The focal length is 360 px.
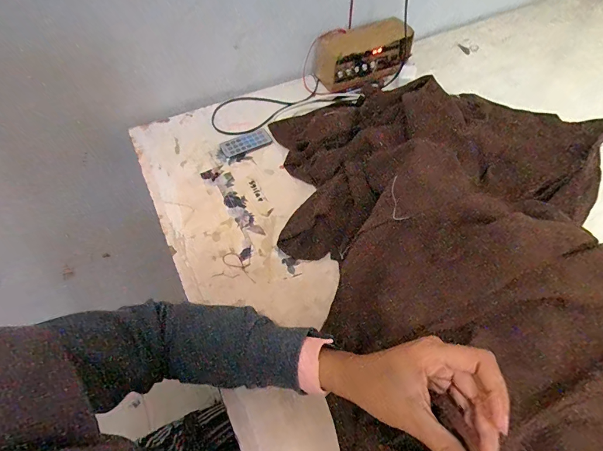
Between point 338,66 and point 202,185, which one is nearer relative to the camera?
point 202,185

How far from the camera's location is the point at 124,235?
52.5 cm

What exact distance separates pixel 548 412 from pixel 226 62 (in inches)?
26.66

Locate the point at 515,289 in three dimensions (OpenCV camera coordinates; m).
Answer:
(0.227, 0.068, 0.378)

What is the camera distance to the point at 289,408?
37.1 centimetres

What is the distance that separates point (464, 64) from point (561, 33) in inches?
11.13

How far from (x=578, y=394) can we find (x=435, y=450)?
0.580ft

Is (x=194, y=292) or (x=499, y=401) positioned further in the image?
(x=194, y=292)

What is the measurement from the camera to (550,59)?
2.485ft

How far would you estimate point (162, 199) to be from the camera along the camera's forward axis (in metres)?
0.547

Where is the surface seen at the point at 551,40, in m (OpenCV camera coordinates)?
(0.557, -0.414, 0.794)

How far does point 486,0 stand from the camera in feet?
2.768

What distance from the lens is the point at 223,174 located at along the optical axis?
0.577m

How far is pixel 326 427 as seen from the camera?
364mm

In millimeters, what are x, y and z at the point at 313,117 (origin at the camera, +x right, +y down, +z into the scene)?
(20, -189, 621)

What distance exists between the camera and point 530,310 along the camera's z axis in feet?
1.215

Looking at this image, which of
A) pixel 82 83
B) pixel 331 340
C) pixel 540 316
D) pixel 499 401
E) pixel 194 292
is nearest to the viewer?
pixel 499 401

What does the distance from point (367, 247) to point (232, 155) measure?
30.6cm

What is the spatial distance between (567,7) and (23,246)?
1.222m

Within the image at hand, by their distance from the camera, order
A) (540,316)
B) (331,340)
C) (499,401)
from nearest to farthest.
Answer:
1. (499,401)
2. (331,340)
3. (540,316)

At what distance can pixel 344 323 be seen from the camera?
0.395 meters

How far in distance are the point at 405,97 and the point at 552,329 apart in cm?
33.6
